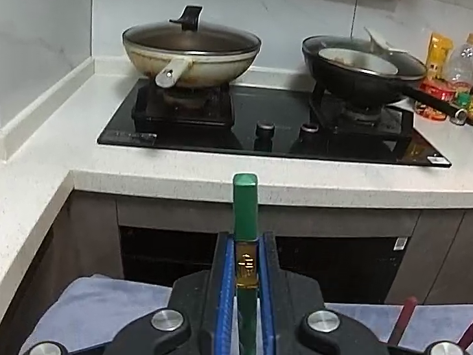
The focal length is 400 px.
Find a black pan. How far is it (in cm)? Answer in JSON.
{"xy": [365, 75], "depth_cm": 84.2}
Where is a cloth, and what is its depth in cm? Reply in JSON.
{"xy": [95, 307], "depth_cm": 45.3}
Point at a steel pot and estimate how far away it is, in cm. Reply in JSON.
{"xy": [214, 55], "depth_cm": 80.7}
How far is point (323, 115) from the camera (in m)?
0.988
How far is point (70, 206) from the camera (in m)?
0.689
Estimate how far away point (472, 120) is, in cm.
111.4
